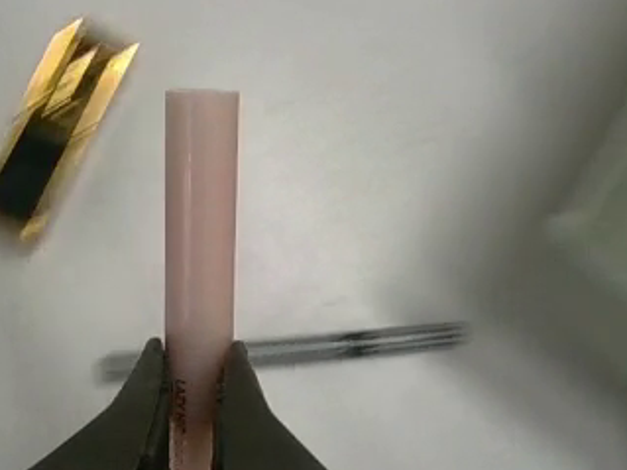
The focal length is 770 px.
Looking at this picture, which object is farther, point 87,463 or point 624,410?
point 624,410

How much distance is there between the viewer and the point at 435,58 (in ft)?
1.01

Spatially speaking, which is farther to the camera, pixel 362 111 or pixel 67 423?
pixel 362 111

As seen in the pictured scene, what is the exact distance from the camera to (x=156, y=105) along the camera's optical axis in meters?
0.28

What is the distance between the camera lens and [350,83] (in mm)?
298

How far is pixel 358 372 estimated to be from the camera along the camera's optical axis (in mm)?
278

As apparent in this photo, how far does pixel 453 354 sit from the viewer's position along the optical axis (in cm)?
28.7

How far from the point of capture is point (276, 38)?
0.29 metres

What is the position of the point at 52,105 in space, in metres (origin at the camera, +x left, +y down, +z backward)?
(0.087, -0.043, -0.252)

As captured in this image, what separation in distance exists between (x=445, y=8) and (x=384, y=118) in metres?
0.05

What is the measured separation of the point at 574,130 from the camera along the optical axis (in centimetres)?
31.6

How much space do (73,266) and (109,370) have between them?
0.126 feet

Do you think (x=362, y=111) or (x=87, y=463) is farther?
(x=362, y=111)

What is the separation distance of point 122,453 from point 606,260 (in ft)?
0.85

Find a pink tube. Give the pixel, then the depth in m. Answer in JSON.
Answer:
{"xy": [201, 205], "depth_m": 0.141}

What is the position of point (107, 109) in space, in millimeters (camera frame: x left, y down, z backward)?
(75, -45, -274)

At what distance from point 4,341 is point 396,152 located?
0.16 meters

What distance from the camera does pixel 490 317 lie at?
29.3 centimetres
